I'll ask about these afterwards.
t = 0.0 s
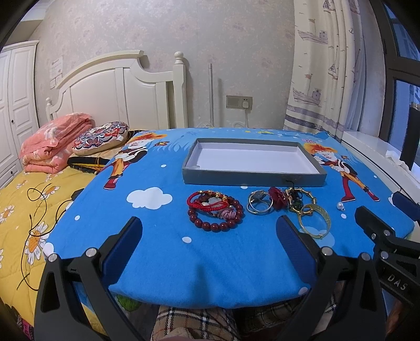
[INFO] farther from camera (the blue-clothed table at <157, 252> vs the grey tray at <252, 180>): the grey tray
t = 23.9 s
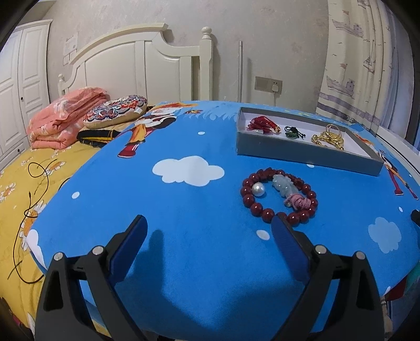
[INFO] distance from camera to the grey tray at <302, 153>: 19.8 centimetres
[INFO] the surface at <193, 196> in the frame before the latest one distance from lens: 25.7 centimetres
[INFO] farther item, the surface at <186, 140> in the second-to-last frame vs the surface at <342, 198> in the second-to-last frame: the surface at <186, 140> in the second-to-last frame
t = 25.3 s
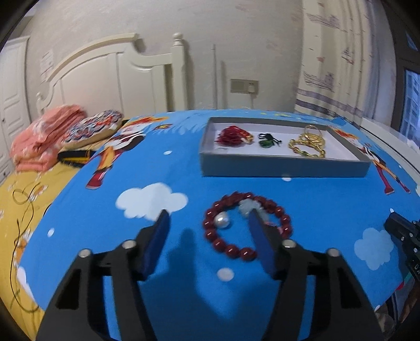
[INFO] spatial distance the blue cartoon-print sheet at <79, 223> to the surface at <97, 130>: 60.7 centimetres
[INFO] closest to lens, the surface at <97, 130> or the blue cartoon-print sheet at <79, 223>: the blue cartoon-print sheet at <79, 223>
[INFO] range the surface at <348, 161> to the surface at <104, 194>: 34.9 centimetres
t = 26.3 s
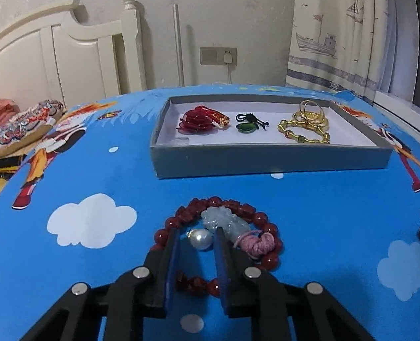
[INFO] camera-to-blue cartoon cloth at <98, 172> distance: 19.7 centimetres
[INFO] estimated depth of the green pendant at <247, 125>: 26.2 centimetres
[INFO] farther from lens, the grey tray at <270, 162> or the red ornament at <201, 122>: the red ornament
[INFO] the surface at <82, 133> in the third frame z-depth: 54.6 centimetres
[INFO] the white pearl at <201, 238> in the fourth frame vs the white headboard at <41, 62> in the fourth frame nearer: the white pearl
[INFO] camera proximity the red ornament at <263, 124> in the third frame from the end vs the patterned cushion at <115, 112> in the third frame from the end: the red ornament
